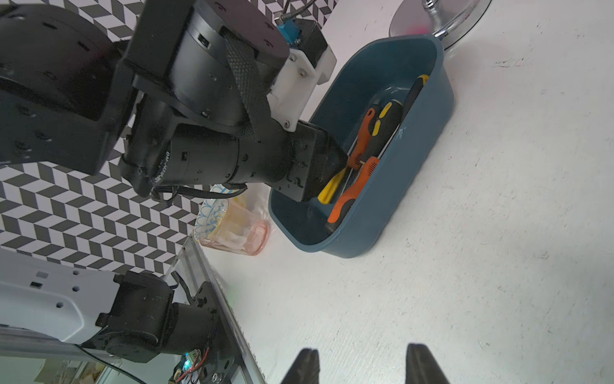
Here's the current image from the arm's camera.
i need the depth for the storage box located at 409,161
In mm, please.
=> I'd say 263 mm.
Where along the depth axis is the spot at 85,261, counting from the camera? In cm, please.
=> About 58.9 cm from the camera.
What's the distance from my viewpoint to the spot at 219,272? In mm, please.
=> About 488 mm.
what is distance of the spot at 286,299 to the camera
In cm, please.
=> Around 34.5 cm.
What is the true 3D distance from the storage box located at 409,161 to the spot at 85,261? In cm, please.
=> Around 63.4 cm.
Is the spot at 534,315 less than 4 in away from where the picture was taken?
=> no
